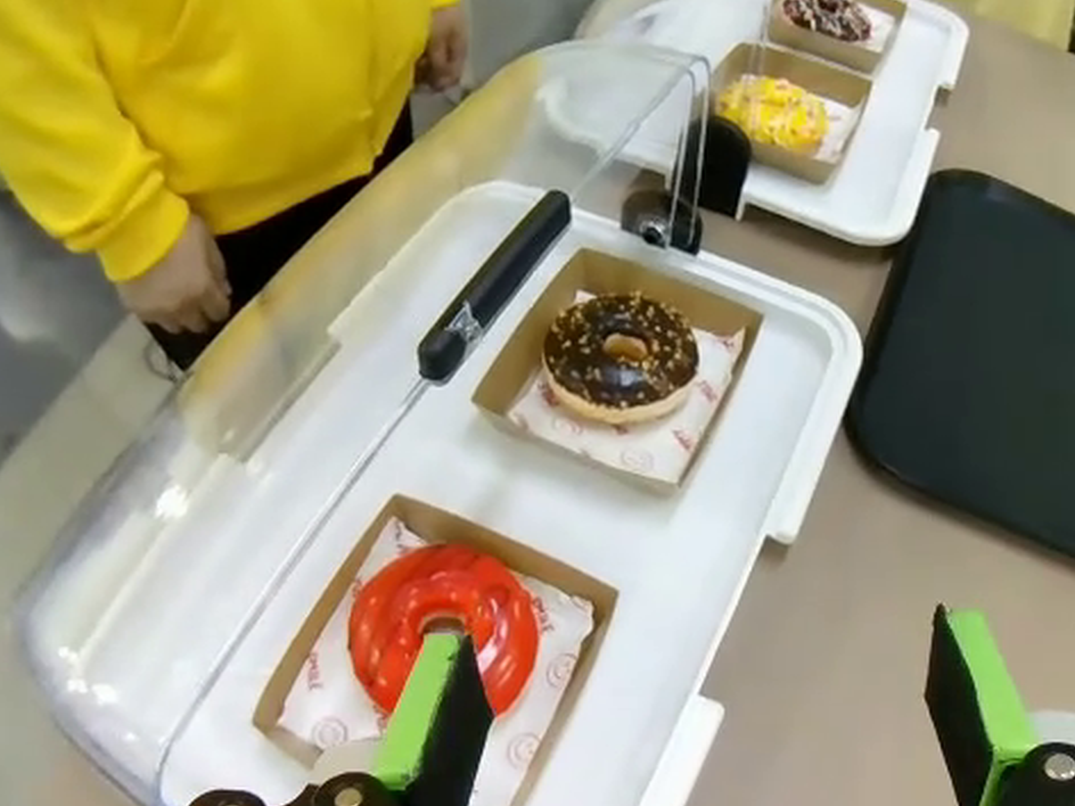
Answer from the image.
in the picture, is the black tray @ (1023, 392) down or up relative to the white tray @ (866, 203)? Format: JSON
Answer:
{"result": "down"}
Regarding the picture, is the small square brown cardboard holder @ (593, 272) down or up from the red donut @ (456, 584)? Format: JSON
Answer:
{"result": "up"}
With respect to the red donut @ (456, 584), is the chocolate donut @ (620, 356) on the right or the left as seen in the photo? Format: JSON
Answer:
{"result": "right"}
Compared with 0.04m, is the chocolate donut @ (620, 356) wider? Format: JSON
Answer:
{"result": true}
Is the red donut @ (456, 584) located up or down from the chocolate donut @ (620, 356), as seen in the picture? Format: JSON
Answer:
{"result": "down"}
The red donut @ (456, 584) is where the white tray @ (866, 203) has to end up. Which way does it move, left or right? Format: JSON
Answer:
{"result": "left"}
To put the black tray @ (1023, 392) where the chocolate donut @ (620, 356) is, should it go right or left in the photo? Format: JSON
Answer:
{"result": "left"}
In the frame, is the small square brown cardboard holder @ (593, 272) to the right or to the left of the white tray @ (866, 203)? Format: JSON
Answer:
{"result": "left"}
